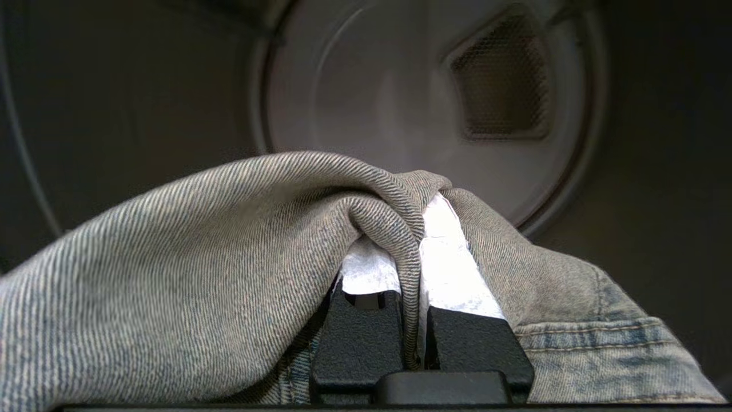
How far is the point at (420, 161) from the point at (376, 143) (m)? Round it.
~0.09 metres

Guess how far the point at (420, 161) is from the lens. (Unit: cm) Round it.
73 centimetres or so.

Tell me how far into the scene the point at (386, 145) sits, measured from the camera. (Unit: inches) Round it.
That's 29 inches.

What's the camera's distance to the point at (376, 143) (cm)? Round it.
I'd say 74 centimetres.

